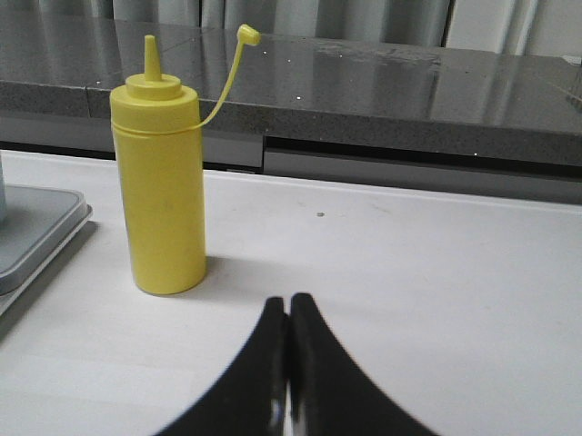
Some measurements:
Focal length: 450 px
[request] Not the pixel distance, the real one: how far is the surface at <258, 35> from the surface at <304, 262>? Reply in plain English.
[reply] The estimated distance from the surface at <304, 262> to the surface at <258, 35> is 22.5 cm.
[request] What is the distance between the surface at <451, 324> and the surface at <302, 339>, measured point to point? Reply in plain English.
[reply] The surface at <451, 324> and the surface at <302, 339> are 31.1 cm apart.
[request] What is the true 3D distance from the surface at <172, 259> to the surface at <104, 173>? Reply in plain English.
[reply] Taking depth into account, the surface at <172, 259> and the surface at <104, 173> are 27.6 cm apart.
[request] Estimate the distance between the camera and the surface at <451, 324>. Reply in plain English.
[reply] The distance between the lens and the surface at <451, 324> is 36.4 cm.
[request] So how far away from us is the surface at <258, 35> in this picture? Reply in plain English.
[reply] Measured from the camera, the surface at <258, 35> is 26.9 cm away.
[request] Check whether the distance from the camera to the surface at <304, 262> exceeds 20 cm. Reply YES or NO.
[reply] YES
